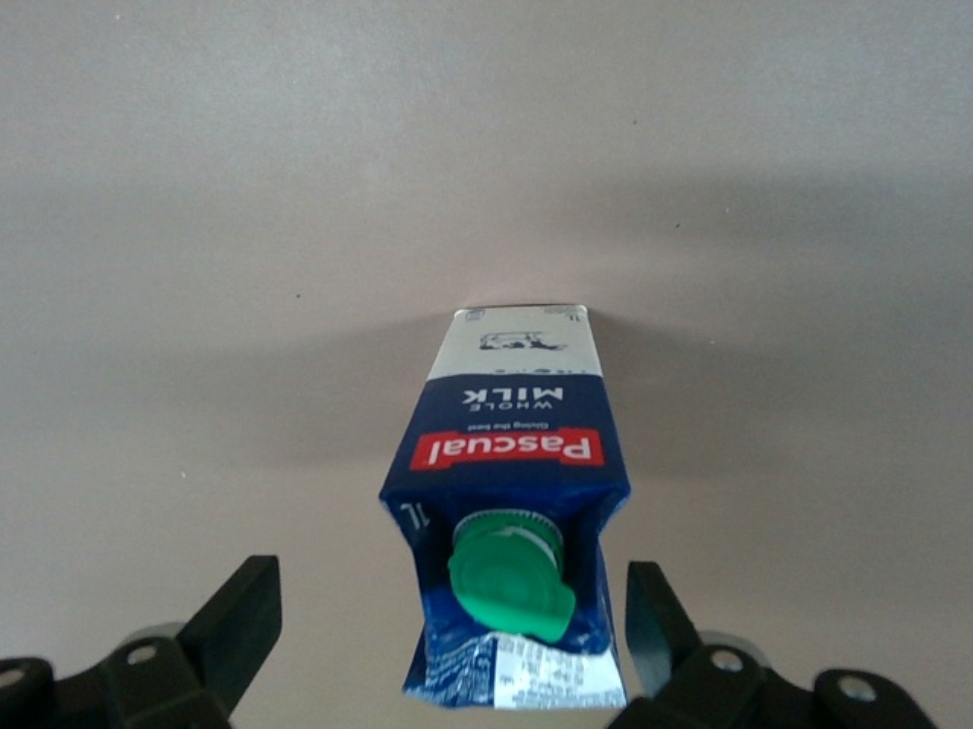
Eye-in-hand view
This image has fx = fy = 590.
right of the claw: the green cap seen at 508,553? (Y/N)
Y.

